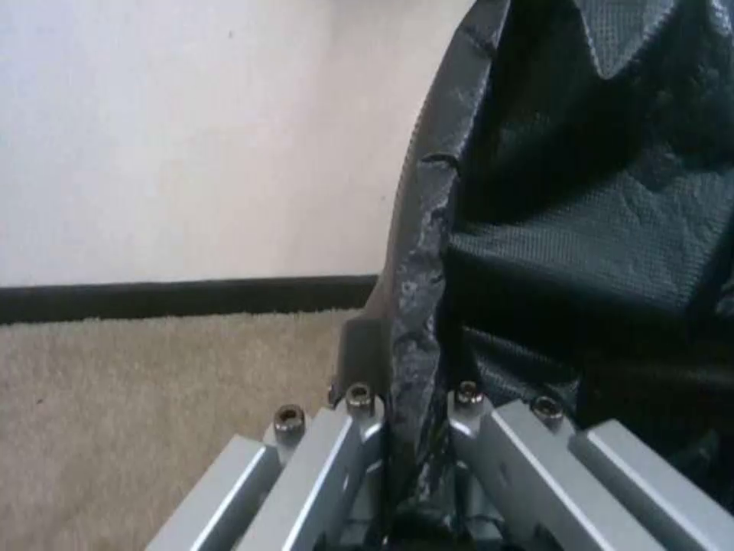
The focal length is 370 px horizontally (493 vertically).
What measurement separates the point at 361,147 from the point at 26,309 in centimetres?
53.0

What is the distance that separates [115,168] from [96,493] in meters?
0.30

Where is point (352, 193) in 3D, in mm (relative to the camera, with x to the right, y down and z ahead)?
(-17, -90, 534)

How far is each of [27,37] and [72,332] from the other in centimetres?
33.0

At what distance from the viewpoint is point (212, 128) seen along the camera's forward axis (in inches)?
17.78

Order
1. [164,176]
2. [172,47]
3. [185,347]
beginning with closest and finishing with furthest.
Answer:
[172,47]
[164,176]
[185,347]

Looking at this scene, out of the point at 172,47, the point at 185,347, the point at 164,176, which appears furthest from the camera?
the point at 185,347

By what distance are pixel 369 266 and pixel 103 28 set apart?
406mm

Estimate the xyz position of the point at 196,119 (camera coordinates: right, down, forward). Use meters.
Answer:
(-0.200, -0.142, 0.442)

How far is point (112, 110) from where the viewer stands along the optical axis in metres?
0.42

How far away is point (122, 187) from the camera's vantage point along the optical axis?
47.6cm

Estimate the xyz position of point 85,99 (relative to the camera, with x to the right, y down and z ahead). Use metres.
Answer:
(-0.311, -0.149, 0.412)

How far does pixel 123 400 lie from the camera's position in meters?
0.52

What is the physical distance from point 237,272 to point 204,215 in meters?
0.09

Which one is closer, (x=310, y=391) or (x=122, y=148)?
(x=122, y=148)

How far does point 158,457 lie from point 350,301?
0.33 meters

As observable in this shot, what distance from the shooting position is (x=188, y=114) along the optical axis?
1.438ft

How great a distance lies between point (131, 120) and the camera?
43.2cm

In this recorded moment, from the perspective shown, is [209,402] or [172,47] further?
[209,402]

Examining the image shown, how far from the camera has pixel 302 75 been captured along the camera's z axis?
433 mm

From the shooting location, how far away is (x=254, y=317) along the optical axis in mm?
621

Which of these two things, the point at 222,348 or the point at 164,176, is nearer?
the point at 164,176

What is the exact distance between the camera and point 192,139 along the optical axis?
17.92 inches
